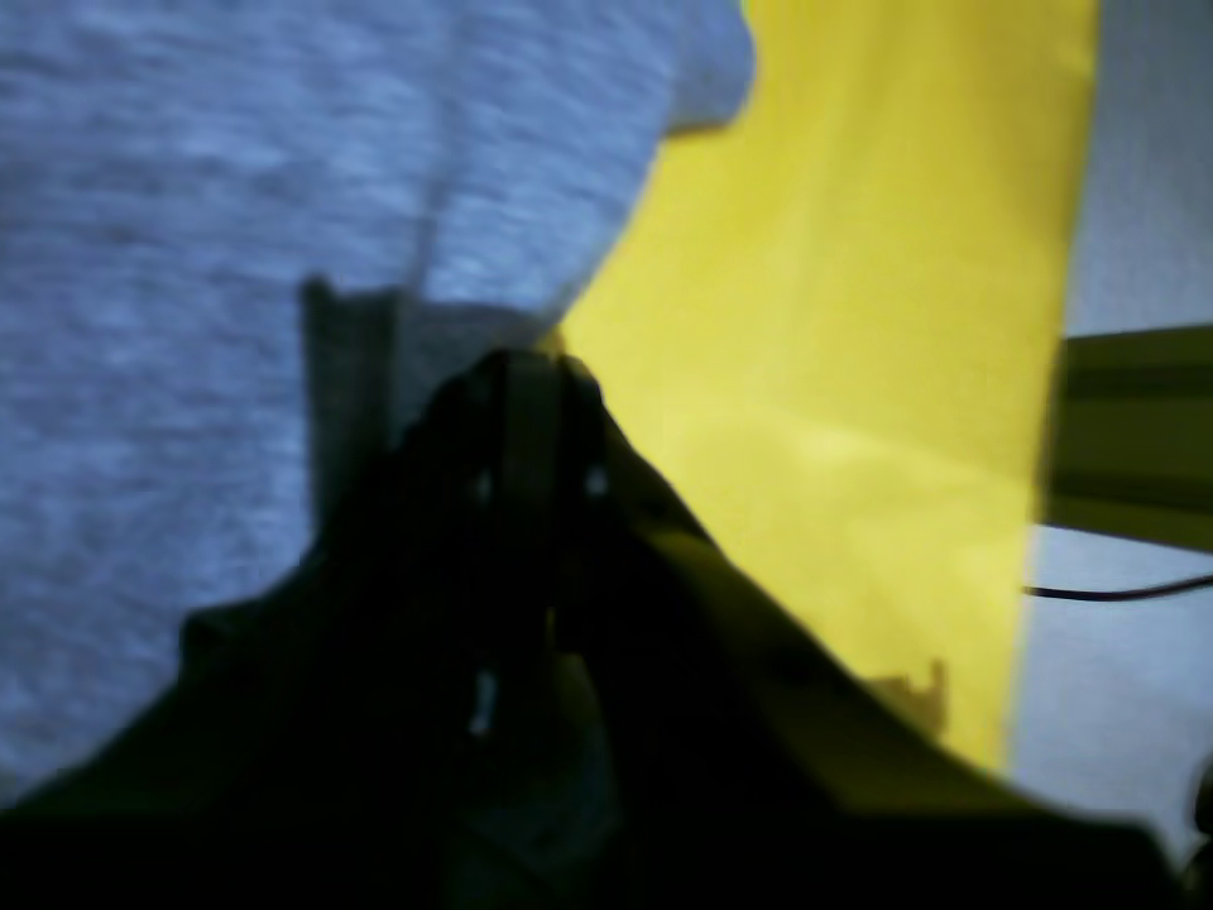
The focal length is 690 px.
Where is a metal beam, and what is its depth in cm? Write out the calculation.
Location: (1183, 430)
Edge pixels: (1176, 329), (1176, 545)
Size in the image = 545 - 329 = 216 px
Real size ≈ 6.2 cm
Depth = focal length * real size / size in the image = 690 * 6.2 / 216 = 19.8 cm
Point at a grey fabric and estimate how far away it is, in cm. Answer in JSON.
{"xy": [73, 252], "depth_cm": 8.2}
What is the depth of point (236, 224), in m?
0.087
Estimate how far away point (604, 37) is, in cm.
10.1
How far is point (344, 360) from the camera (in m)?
0.094
